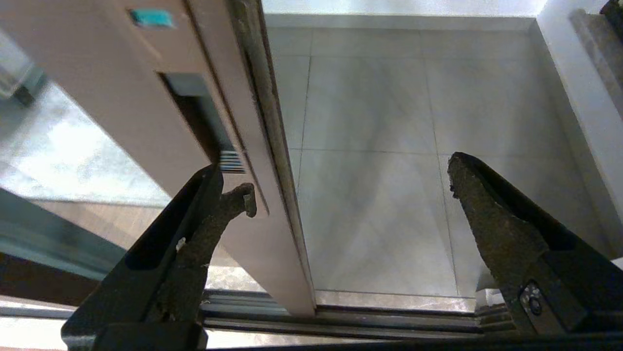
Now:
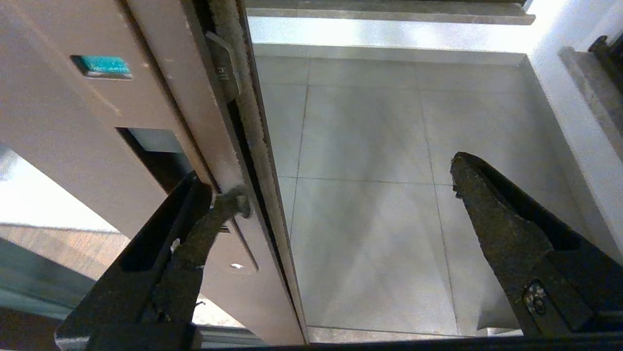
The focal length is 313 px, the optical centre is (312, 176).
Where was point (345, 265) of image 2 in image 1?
[350, 233]
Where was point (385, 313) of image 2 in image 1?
[388, 276]
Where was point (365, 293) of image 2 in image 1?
[370, 258]
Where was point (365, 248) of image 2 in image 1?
[370, 216]
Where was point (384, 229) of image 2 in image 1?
[388, 198]
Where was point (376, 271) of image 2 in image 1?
[380, 237]
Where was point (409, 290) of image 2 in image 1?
[412, 255]
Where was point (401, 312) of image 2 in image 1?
[404, 276]
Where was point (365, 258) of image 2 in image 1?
[369, 225]
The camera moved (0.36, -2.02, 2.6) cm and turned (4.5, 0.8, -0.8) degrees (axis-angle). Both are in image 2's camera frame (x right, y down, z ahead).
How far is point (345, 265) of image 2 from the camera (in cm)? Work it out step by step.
In image 1: (350, 233)
Lens distortion: small
With the camera's turn undone = (350, 233) rotated by (-4.5, -0.8, 0.8) degrees = (345, 259)
Parallax in y = 259 − 265 = -6 px, too small to triangulate
Estimated depth ≈ 122.5 cm
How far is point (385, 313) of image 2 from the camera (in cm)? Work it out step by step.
In image 1: (388, 276)
Lens distortion: small
With the camera's turn undone = (388, 276) rotated by (-4.5, -0.8, 0.8) degrees = (384, 305)
Parallax in y = 305 − 313 = -8 px, too small to triangulate
Estimated depth ≈ 113.2 cm
